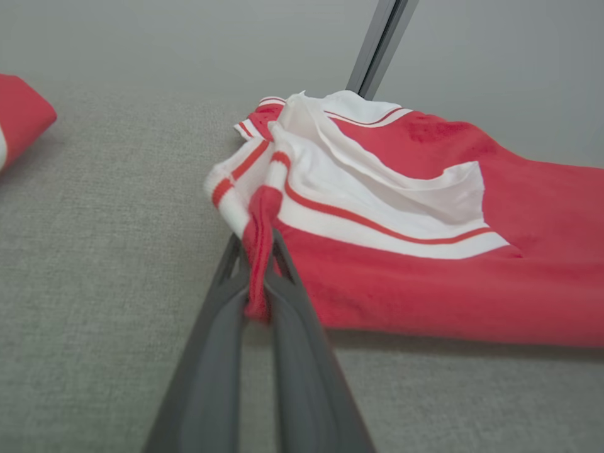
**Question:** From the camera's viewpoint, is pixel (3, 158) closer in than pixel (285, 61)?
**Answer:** yes

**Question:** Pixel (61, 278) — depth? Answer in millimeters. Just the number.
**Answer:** 121

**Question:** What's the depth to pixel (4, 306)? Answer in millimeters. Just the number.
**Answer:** 107

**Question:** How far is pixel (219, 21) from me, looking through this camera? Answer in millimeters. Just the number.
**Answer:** 486

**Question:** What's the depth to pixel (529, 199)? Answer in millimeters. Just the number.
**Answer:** 243

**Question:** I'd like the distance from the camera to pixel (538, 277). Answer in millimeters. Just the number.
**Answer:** 161

